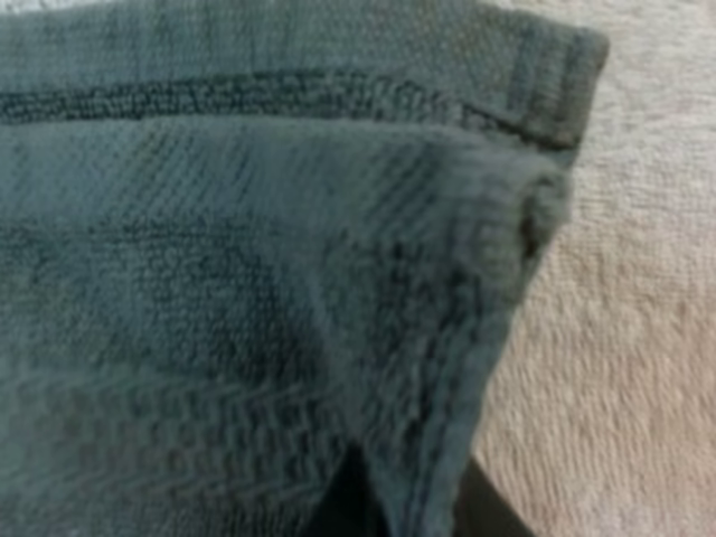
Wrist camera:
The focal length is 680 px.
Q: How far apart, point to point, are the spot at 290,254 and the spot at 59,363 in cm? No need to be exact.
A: Estimated: 6 centimetres.
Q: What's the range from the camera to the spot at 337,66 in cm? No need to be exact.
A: The camera is 13 centimetres from the spot at 337,66.
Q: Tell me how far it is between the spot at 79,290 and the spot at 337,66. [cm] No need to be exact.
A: Around 7 centimetres, point to point.
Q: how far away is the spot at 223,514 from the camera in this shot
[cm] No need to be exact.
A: About 14 centimetres.
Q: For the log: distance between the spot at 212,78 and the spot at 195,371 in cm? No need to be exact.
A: Roughly 6 centimetres in a straight line.
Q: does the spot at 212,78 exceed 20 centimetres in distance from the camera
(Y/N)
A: N
